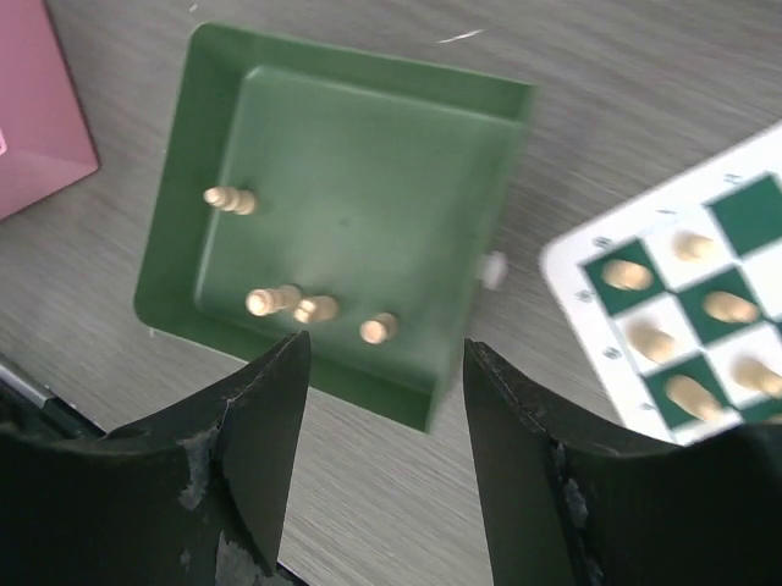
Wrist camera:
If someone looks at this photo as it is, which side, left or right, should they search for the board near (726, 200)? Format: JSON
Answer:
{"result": "right"}
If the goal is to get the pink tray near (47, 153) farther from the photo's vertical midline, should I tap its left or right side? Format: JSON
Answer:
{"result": "right"}
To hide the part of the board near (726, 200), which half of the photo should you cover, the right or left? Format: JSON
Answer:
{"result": "right"}
